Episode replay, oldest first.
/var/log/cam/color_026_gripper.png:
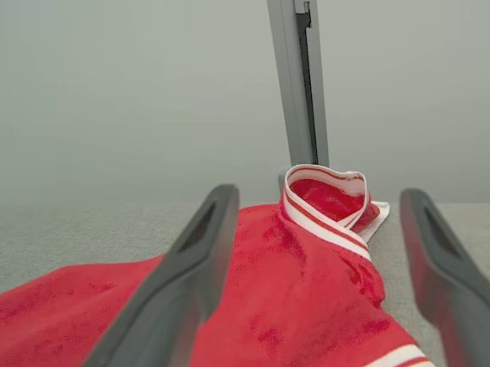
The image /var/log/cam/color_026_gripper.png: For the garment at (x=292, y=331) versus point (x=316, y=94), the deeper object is point (x=316, y=94).
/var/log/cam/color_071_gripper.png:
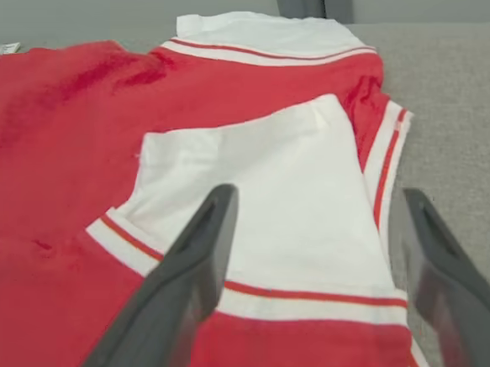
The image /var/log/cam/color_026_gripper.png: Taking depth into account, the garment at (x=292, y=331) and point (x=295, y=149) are 18.8 in apart.
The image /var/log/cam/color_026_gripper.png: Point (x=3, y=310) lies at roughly 11.2 in from the camera.
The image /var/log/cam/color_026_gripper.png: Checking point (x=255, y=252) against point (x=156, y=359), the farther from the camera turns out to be point (x=255, y=252).
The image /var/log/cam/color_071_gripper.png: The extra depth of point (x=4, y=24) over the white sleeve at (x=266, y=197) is 23.5 in.
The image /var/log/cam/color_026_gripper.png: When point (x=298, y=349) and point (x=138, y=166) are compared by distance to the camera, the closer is point (x=298, y=349).
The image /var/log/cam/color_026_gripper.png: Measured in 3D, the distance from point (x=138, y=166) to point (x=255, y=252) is 20.8 in.
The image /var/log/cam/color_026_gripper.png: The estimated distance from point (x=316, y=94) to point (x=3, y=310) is 18.4 in.
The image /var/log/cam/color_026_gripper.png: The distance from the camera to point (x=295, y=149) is 26.3 in.
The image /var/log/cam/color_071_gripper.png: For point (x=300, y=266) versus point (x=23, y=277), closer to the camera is point (x=300, y=266).
